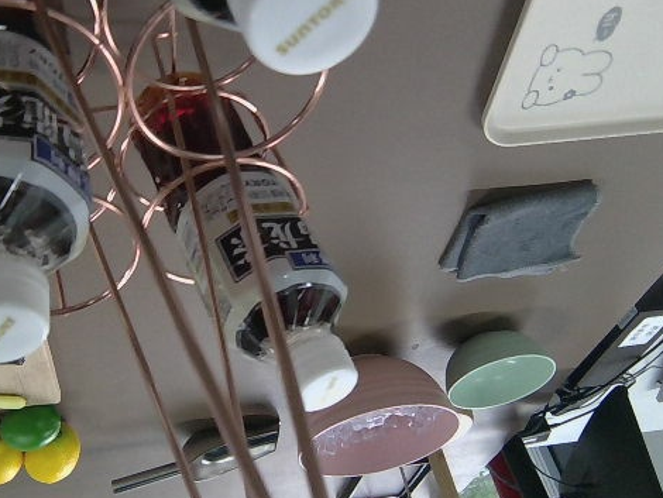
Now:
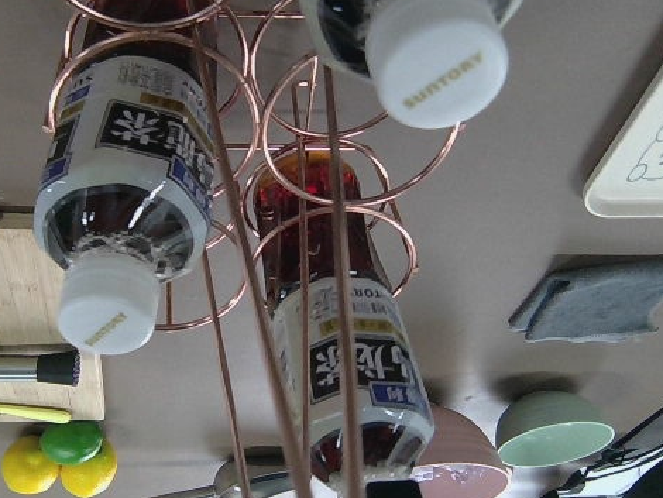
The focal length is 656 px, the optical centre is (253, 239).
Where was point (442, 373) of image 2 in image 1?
[385, 322]
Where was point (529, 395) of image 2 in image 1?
[474, 337]
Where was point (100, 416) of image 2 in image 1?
[56, 399]
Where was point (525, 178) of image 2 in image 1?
[425, 114]
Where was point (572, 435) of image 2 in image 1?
[516, 370]
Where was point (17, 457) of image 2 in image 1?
out of view
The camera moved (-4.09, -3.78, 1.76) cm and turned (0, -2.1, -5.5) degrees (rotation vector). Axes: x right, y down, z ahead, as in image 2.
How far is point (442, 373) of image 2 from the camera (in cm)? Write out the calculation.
In image 1: (385, 322)
Lens distortion: small
Without the rotation = (385, 322) rotated by (0, 2.1, 5.5) degrees = (402, 336)
Shift in x = 402 - 442 = -40 px
Pixels from centre = 402 - 253 = 149 px
Depth = (focal length * move right - pixels from centre * move ahead) / shift = (656 * (-4.09) - 149 * 1.76) / (-40) = (-2683.04 - 262.24) / (-40) = -2945.28 / (-40) = 73.6 cm
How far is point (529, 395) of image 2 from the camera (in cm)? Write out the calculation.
In image 1: (474, 337)
Lens distortion: small
Without the rotation = (474, 337) rotated by (0, 2.1, 5.5) degrees = (490, 360)
Shift in x = 490 - 529 = -39 px
Pixels from centre = 490 - 253 = 237 px
Depth = (focal length * move right - pixels from centre * move ahead) / shift = (656 * (-4.09) - 237 * 1.76) / (-39) = (-2683.04 - 417.12) / (-39) = -3100.16 / (-39) = 79.5 cm
